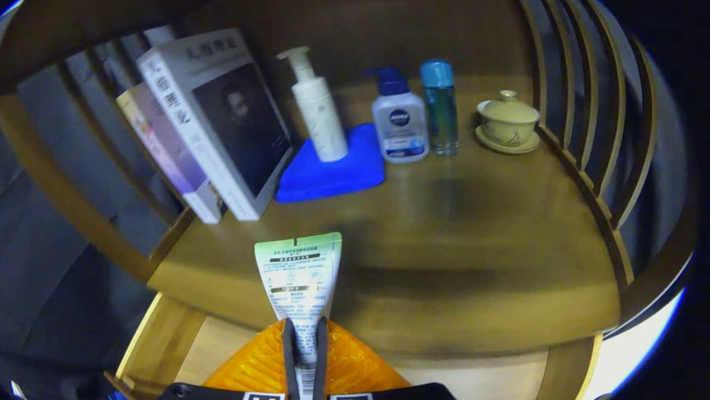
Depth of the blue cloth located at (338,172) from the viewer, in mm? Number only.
326
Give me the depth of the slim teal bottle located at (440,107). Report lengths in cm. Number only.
28.0
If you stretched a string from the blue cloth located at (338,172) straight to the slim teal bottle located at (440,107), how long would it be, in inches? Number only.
6.0
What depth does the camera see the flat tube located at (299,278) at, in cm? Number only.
13.5
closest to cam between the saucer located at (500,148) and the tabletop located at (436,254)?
tabletop
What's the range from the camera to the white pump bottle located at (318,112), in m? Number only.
0.311
